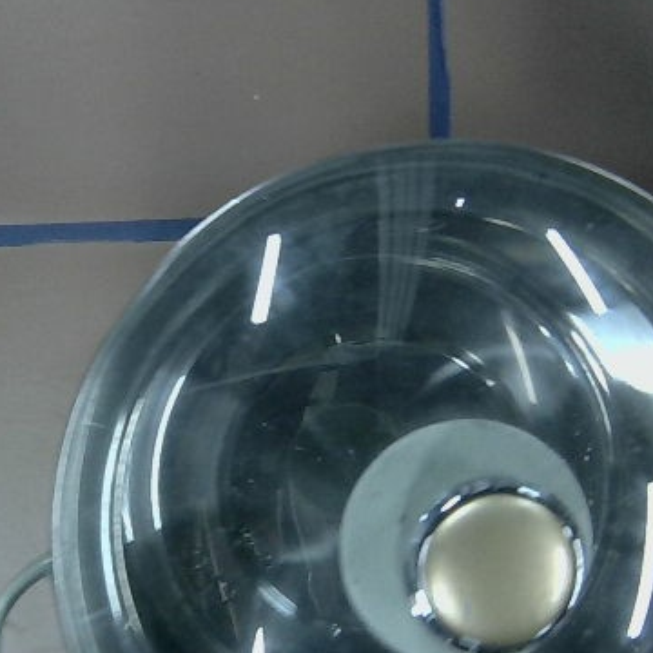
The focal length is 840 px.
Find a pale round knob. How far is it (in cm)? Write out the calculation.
Pixel: (497, 561)
Endpoints: (442, 627), (555, 514)
Span in pixels = √((555 − 442)² + (627 − 514)²) = 160 px
Physical span ≈ 3.9 cm
Depth = focal length × physical span ÷ span in pixels = 840 × 3.9 ÷ 160 = 20.5 cm
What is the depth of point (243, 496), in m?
0.34
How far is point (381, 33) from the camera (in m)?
0.39
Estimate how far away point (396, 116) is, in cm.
39.0
